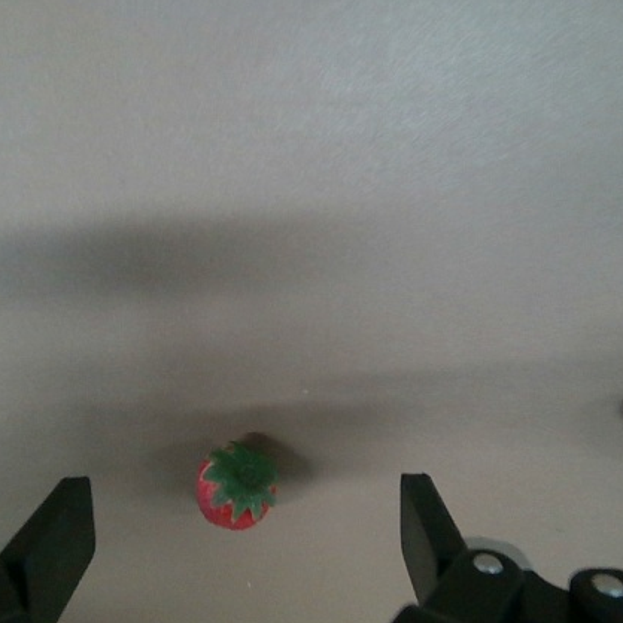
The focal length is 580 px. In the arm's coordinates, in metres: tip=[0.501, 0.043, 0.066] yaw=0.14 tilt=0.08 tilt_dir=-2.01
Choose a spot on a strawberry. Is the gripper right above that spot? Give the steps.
Strawberry: pixel (237, 477)
Spot straight below the gripper: (264, 396)
Error right in the image ≈ -0.010 m
Error up in the image ≈ -0.027 m
Image right, in the arm's axes = (cos(yaw), sin(yaw)) = (cos(0.14), sin(0.14)) = (0.990, 0.140)
Image up, in the arm's axes = (-sin(yaw), cos(yaw)) = (-0.140, 0.990)
Move = error right * image right + error up * image up = -0.010 * (0.990, 0.140) + (-0.027) * (-0.140, 0.990) = (-0.006, -0.028) m
Target = tip + move = (0.501, 0.043) + (-0.006, -0.028) = (0.495, 0.015) m
Length of the move = sqrt((-0.006)^2 + (-0.028)^2) = 0.029 m
Lined up (within 0.02 m)? 0.029 >= 0.02, so no
